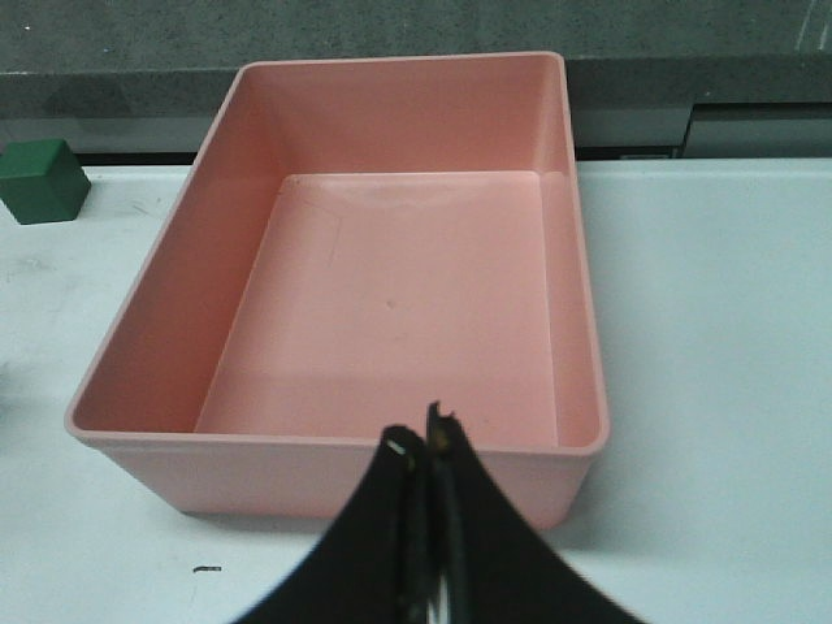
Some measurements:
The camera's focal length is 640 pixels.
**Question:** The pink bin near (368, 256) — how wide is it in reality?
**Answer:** approx. 23.5 cm

